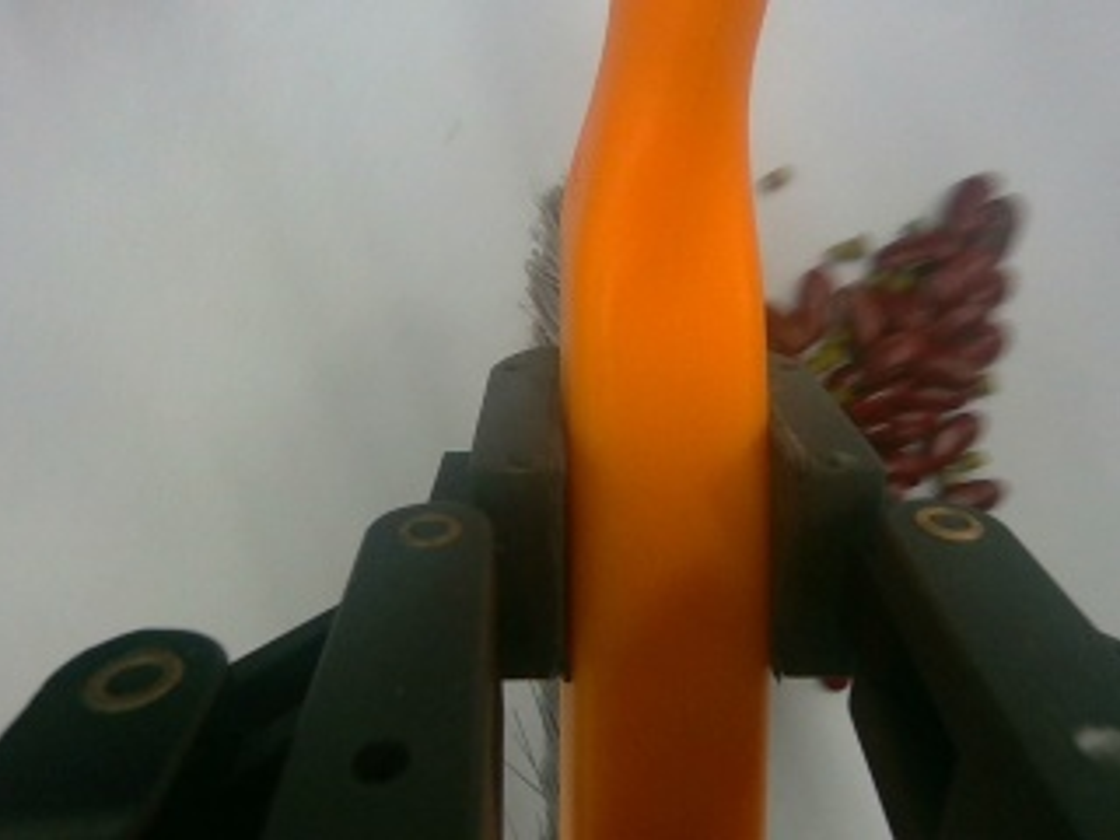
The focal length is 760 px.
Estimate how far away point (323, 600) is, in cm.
18.5
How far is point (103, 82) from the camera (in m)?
0.208
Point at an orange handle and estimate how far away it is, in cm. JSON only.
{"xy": [663, 292], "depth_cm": 8.4}
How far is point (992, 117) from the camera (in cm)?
16.9
